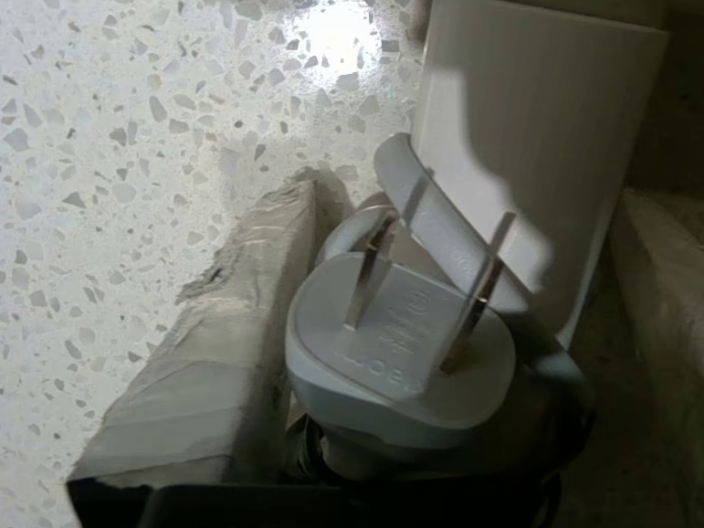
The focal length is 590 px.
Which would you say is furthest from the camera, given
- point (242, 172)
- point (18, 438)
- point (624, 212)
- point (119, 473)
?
point (18, 438)

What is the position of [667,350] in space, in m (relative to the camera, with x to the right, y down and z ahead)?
(0.050, 0.014, 0.091)

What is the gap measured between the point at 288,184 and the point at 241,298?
0.150 feet

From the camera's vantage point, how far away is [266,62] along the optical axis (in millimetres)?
123

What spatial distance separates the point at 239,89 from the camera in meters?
0.13

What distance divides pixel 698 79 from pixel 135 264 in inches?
5.14

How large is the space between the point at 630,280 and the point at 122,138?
0.11 meters

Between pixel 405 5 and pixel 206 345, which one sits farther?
pixel 405 5

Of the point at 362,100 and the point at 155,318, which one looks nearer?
the point at 362,100

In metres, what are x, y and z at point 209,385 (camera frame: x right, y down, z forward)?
(-0.018, 0.016, 0.079)

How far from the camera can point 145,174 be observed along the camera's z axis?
13.6cm

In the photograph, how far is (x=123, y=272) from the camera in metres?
0.15

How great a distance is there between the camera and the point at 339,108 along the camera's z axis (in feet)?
0.41

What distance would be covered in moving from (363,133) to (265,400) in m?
0.07

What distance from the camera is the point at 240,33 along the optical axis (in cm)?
12.2

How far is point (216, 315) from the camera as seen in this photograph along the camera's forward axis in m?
0.09

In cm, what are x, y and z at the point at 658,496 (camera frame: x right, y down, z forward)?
(8.0, 6.1, 14.8)

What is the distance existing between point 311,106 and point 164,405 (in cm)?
7.2

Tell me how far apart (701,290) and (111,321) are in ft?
0.43

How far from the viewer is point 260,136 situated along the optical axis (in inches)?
5.08

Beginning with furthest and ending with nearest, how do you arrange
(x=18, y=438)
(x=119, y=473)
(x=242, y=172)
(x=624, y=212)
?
(x=18, y=438), (x=242, y=172), (x=624, y=212), (x=119, y=473)

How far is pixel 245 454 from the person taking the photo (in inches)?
2.93

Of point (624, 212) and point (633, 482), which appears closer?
point (624, 212)
